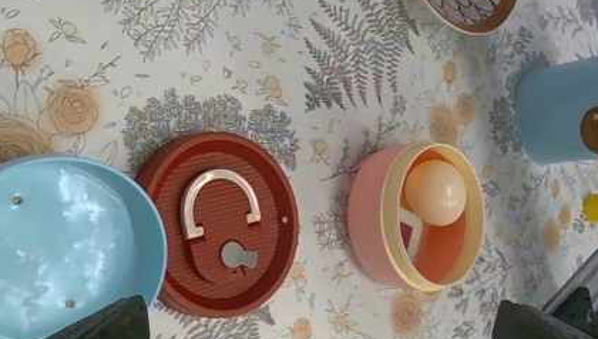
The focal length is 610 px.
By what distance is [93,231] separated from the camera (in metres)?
0.326

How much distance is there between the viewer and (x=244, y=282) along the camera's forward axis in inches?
15.40

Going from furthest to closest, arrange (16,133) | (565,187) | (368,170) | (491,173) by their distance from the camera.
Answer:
(565,187) > (491,173) > (368,170) > (16,133)

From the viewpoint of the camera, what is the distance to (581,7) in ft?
2.498

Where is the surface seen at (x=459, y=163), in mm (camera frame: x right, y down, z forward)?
(129, -5, 491)

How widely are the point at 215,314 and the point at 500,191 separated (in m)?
0.360

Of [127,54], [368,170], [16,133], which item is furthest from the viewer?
[368,170]

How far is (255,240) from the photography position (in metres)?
0.397

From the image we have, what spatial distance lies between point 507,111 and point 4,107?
0.481 meters

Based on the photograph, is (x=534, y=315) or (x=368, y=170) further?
(x=368, y=170)

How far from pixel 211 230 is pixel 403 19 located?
272 mm

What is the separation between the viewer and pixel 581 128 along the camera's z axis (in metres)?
0.594

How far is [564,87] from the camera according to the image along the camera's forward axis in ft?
1.964

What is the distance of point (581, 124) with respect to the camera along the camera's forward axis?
59.1cm

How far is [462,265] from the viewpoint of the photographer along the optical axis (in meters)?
0.486

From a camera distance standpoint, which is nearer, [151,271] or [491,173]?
[151,271]

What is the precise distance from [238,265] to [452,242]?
0.659 feet

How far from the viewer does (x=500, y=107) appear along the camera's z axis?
0.625 meters

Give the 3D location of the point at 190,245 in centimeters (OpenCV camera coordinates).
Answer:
(-6.4, 4.6, 36.5)

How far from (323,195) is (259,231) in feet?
0.253

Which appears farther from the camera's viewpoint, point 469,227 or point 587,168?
point 587,168

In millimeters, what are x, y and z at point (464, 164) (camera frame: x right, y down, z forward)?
(134, -3, 490)

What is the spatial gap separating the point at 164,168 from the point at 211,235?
0.164 ft
